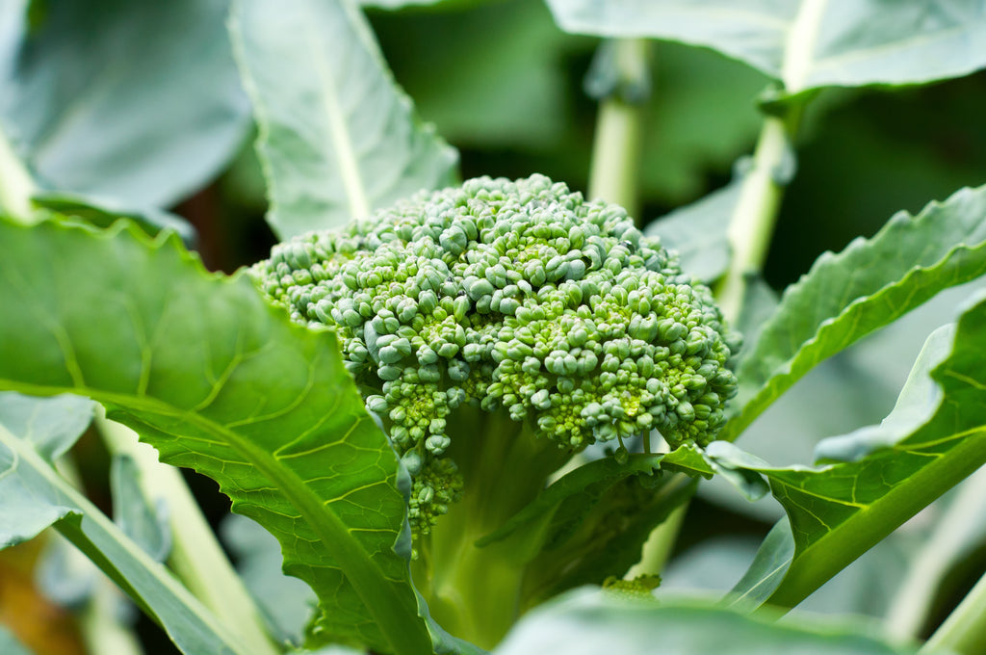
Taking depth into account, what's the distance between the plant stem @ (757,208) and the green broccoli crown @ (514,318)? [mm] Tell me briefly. Looks like 140 millimetres.
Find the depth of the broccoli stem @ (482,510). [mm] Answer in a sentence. It's roughly 327 millimetres from the lens.
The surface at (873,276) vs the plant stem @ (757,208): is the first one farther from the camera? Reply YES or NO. NO
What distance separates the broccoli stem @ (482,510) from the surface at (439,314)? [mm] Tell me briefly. Around 60 millimetres, point to point.
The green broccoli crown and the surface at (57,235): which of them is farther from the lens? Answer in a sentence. The green broccoli crown is the more distant one.
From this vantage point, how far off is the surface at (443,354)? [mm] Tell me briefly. 291 millimetres from the camera.
